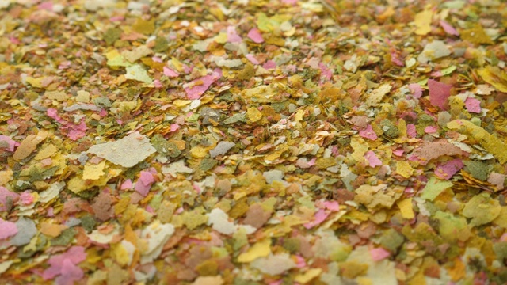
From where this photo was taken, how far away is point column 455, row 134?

12.2 centimetres

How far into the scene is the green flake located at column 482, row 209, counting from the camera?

11.3 centimetres

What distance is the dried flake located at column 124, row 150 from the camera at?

12.1 centimetres

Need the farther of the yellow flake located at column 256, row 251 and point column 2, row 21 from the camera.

point column 2, row 21

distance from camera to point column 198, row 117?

12.7 centimetres

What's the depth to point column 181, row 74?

13.6 centimetres

